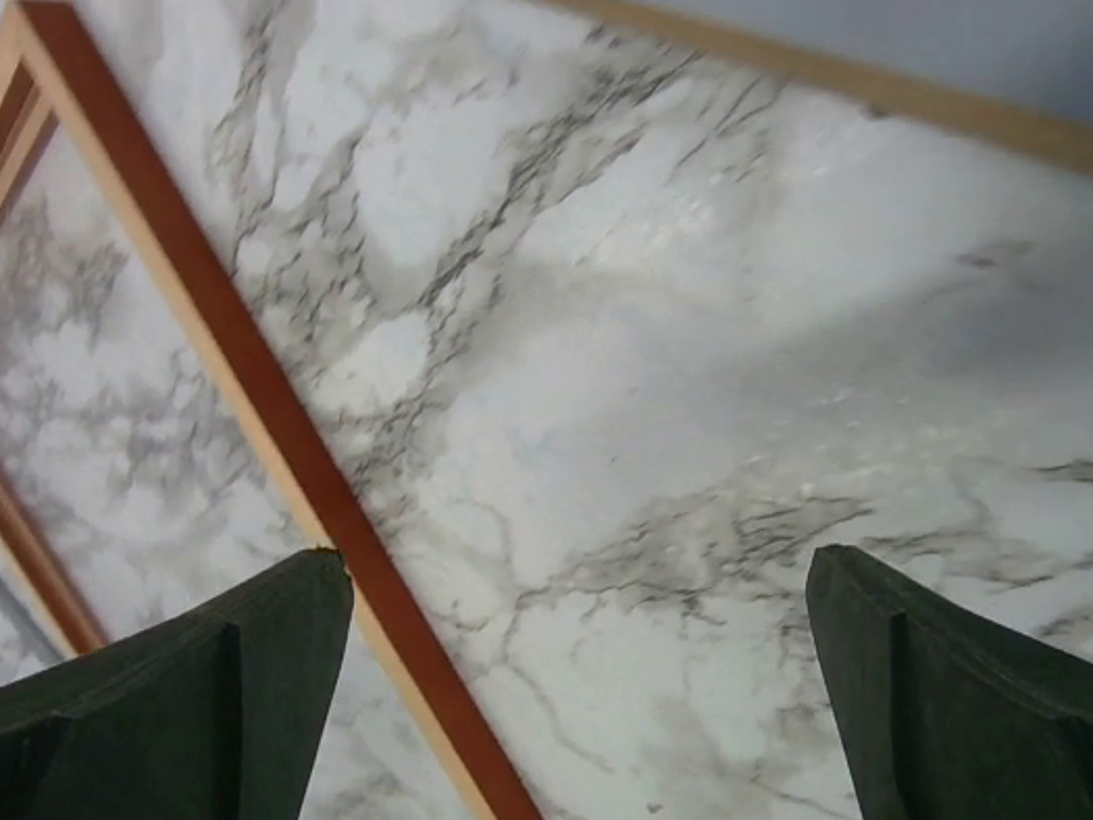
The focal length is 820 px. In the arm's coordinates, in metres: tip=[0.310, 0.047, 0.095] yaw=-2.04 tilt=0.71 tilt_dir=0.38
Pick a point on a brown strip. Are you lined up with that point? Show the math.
Brown strip: at (67, 67)
Going straight down, the gripper lands at: (758, 421)
Gap right in the picture ≈ -0.253 m
Gap up in the picture ≈ 0.089 m
Picture right, in the arm's axes = (cos(yaw), sin(yaw)) = (cos(-2.04), sin(-2.04)) = (-0.452, -0.892)
Picture up, in the arm's axes = (-sin(yaw), cos(yaw)) = (0.892, -0.452)
Move = gap right × picture right + gap up × picture up = -0.253 × (-0.452, -0.892) + 0.089 × (0.892, -0.452) = (0.194, 0.185) m
Goal = tip + move = (0.310, 0.047) + (0.194, 0.185) = (0.504, 0.232) m
Distance to move = √(0.194² + 0.185²) = 0.268 m
Lined up (within 0.02 m)? 0.268 ≥ 0.02, so no
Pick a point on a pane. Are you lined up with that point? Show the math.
Pane: at (71, 365)
Going straight down, the gripper lands at: (758, 421)
Gap right in the picture ≈ -0.354 m
Gap up in the picture ≈ -0.039 m (measured in the arm's xy plane; from this camera angle, the point appears above the landing spot)
Picture right, in the arm's axes = (cos(yaw), sin(yaw)) = (cos(-2.04), sin(-2.04)) = (-0.452, -0.892)
Picture up, in the arm's axes = (-sin(yaw), cos(yaw)) = (0.892, -0.452)
Move = gap right × picture right + gap up × picture up = -0.354 × (-0.452, -0.892) + (-0.039) × (0.892, -0.452) = (0.125, 0.333) m
Goal = tip + move = (0.310, 0.047) + (0.125, 0.333) = (0.435, 0.380) m
Distance to move = √(0.125² + 0.333²) = 0.356 m
Lined up (within 0.02 m)? 0.356 ≥ 0.02, so no
